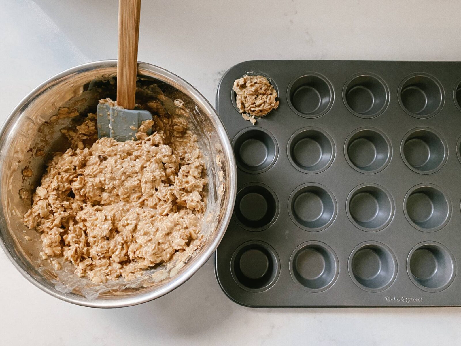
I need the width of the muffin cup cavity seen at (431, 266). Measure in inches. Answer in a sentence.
It's about 2.0 inches across.

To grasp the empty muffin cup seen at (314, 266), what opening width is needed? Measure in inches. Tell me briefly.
2.1 inches or so.

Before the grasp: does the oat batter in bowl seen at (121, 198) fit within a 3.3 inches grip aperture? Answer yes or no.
no

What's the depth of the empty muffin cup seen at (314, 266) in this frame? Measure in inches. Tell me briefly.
16.8 inches or so.

